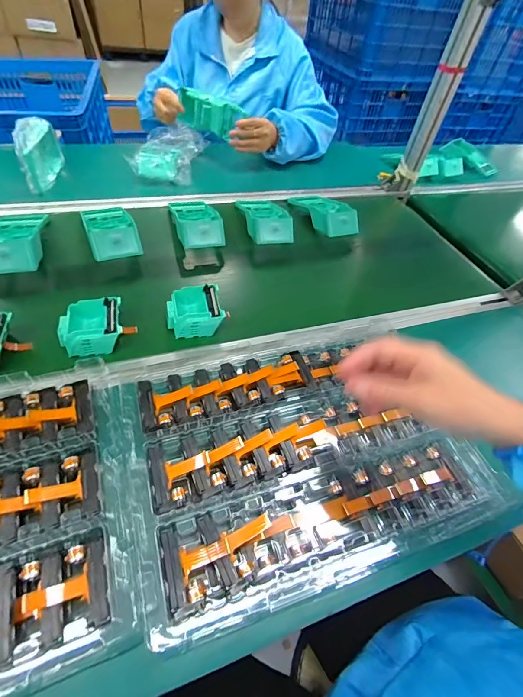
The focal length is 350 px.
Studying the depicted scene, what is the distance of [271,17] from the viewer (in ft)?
3.319

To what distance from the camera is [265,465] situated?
36.2cm

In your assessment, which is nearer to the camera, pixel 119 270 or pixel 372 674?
pixel 372 674

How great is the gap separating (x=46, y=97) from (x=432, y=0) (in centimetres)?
178.8

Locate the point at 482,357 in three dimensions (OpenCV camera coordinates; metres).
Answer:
(0.497, 0.020, 0.782)

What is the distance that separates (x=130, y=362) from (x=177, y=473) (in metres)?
0.167

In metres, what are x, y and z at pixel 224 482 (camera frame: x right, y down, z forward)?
(-0.037, 0.134, 0.347)

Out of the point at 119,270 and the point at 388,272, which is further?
the point at 388,272

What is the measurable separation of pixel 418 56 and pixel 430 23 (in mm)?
127

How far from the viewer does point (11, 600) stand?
27.4cm

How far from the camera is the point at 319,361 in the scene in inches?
19.28

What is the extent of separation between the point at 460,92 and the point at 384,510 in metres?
2.602

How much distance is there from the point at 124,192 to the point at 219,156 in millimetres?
290

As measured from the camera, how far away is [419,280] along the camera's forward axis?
3.305 ft

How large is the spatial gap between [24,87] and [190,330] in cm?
153.8

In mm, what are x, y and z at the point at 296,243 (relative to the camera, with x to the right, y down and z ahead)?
(72, -213, 706)

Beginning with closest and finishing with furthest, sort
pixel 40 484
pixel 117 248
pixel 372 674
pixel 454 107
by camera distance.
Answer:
pixel 40 484 < pixel 372 674 < pixel 117 248 < pixel 454 107

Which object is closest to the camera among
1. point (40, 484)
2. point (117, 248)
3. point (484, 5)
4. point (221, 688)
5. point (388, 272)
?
point (40, 484)

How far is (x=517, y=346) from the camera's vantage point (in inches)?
27.78

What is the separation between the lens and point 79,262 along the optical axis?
2.038ft

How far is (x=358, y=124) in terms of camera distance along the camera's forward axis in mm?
2071

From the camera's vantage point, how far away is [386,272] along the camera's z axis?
1.103 m

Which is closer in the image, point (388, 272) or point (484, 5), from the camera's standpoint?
point (484, 5)
